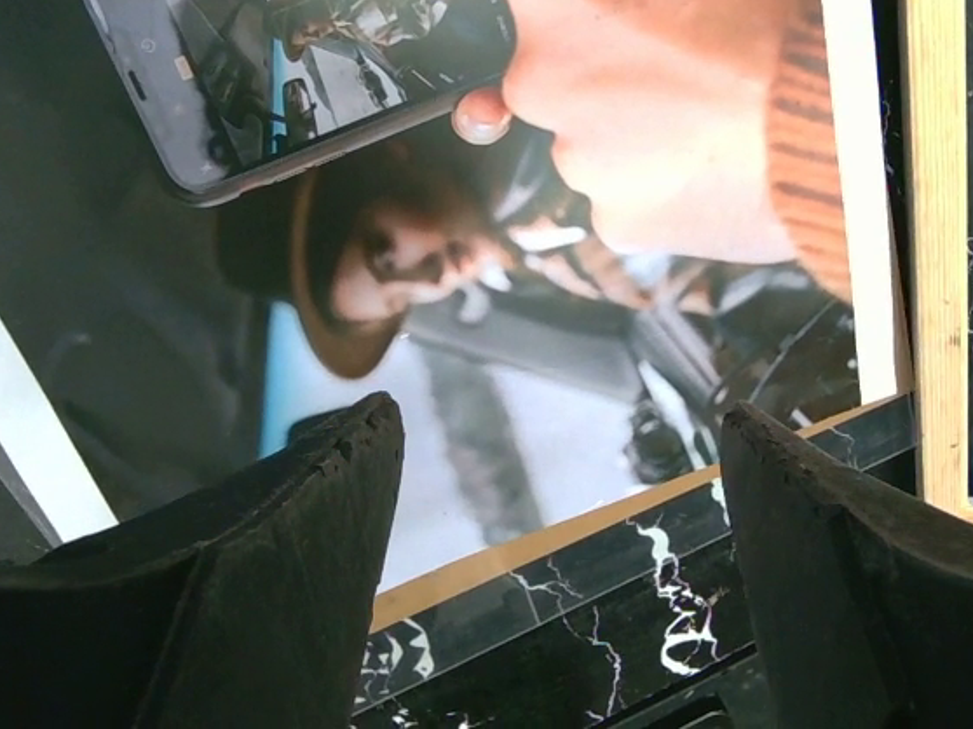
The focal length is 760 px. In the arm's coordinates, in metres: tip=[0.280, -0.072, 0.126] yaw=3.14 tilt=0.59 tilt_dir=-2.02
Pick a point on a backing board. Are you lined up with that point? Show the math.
Backing board: at (612, 524)
Going straight down, the gripper lands at: (472, 266)
Error right in the picture ≈ 0.052 m
Error up in the picture ≈ -0.111 m
Picture right, in the arm's axes = (cos(yaw), sin(yaw)) = (cos(3.14), sin(3.14)) = (-1.000, 0.002)
Picture up, in the arm's axes = (-sin(yaw), cos(yaw)) = (-0.002, -1.000)
Move = error right × picture right + error up × picture up = 0.052 × (-1.000, 0.002) + (-0.111) × (-0.002, -1.000) = (-0.052, 0.111) m
Goal = tip + move = (0.280, -0.072) + (-0.052, 0.111) = (0.228, 0.039) m
Distance to move = √((-0.052)² + 0.111²) = 0.123 m
Lined up (within 0.02 m)? 0.123 ≥ 0.02, so no
